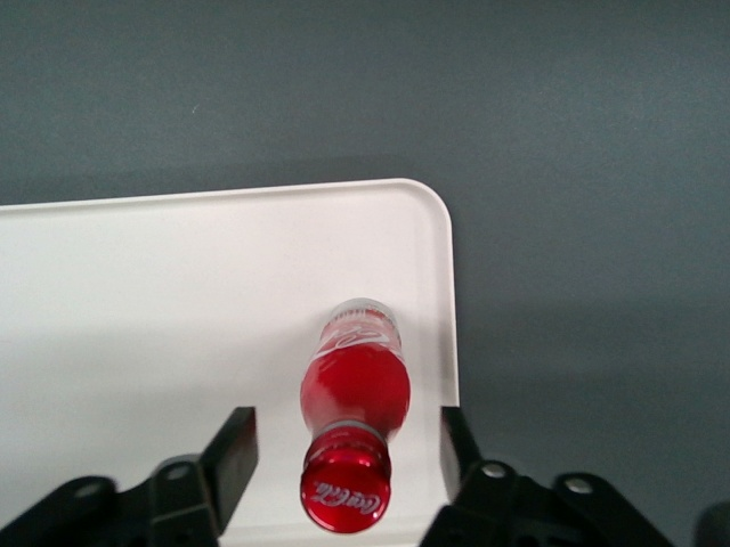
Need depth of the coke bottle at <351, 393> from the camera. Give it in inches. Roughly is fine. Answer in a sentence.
The distance between the lens and the coke bottle at <351, 393> is 7 inches.
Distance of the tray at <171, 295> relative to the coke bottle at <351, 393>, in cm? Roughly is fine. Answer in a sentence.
Measured point to point, the coke bottle at <351, 393> and the tray at <171, 295> are 18 centimetres apart.
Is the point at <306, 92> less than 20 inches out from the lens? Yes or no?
Yes
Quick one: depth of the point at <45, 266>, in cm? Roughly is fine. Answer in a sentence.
The range from the camera to the point at <45, 266> is 30 centimetres.
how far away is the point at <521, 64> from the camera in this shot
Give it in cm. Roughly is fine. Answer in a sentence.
In camera coordinates, the point at <521, 64> has a depth of 30 centimetres.
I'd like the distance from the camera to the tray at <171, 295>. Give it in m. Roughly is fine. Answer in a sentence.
From where the picture was taken, the tray at <171, 295> is about 0.31 metres away.
